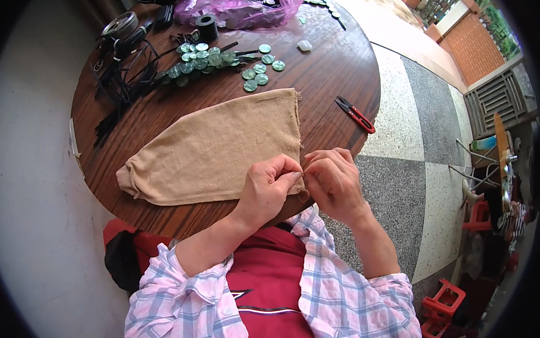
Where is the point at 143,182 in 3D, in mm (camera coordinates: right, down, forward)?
(-222, 26, 271)

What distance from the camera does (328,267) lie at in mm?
256

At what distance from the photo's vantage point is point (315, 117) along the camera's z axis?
0.325 m

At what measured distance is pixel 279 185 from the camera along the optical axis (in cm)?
23.2

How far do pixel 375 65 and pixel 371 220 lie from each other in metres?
0.374

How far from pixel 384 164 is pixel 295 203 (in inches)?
42.62

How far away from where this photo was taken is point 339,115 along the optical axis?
33.1 centimetres

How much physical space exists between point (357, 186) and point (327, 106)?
17.7cm

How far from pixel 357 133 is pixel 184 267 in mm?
388

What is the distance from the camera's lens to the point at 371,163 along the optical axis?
1.086m

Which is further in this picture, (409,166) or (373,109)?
(409,166)

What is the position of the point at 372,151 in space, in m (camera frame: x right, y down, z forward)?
(0.676, -0.112, 1.086)

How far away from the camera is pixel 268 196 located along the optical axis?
22.1 cm

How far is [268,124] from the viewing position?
1.024 feet

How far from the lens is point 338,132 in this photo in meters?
0.326

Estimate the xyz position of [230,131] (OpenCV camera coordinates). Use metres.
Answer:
(-0.067, -0.063, 0.305)

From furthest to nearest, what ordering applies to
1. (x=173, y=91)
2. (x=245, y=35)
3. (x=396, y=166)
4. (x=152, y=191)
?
(x=396, y=166)
(x=245, y=35)
(x=173, y=91)
(x=152, y=191)

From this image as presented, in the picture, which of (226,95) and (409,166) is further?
(409,166)

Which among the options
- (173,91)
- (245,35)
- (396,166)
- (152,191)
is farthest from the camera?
(396,166)

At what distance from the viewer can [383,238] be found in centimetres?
25.7

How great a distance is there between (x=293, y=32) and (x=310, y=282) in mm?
504

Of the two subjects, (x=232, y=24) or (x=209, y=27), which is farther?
(x=232, y=24)

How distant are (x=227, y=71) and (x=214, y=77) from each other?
28 mm
